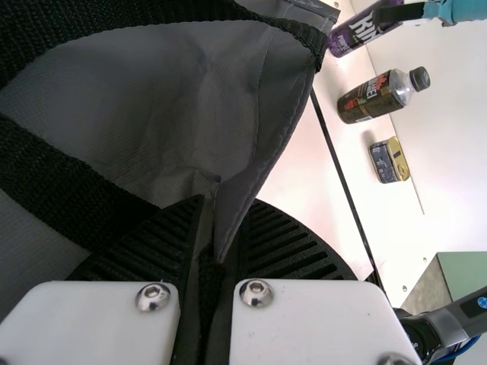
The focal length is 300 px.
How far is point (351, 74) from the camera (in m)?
0.679
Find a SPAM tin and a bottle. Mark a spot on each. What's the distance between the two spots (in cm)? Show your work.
SPAM tin: pixel (389, 161), depth ≈ 64.5 cm
Bottle: pixel (374, 97), depth ≈ 55.6 cm
Difference in the image plane ≈ 13.6 cm
Depth difference = 64.5 - 55.6 = 8.9 cm
Straight-line distance = √(difference in the image plane² + depth difference²) = √(13.6² + 8.9²) = 16.3 cm
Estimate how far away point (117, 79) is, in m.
0.167
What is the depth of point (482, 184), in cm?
67.4
